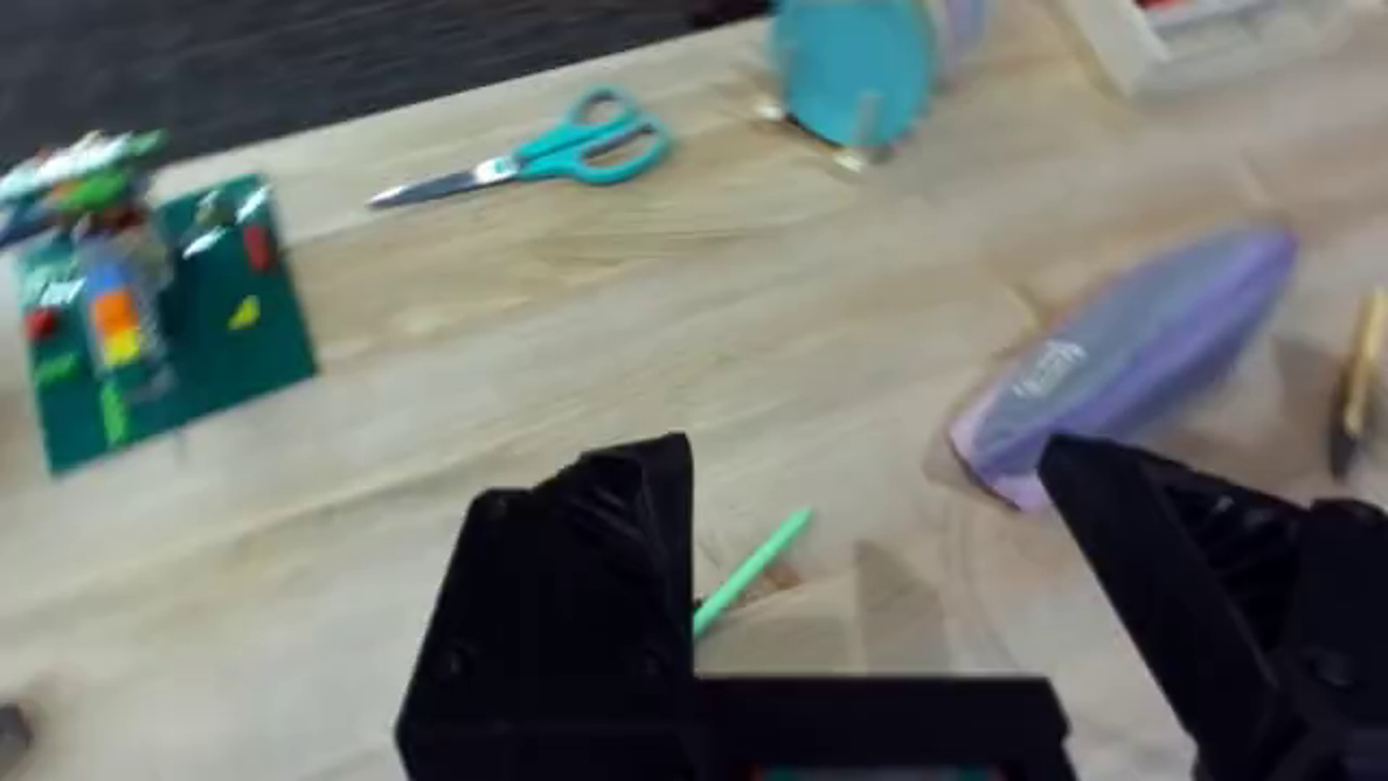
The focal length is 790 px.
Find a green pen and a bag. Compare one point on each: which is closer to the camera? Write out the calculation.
Green pen: pixel (753, 569), depth: about 45.1 cm
Bag: pixel (1128, 359), depth: about 40.6 cm
Depths: 40.6 < 45.1
Answer: bag
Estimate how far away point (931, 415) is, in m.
0.49
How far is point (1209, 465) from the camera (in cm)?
48.4
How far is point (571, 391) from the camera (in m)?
0.49
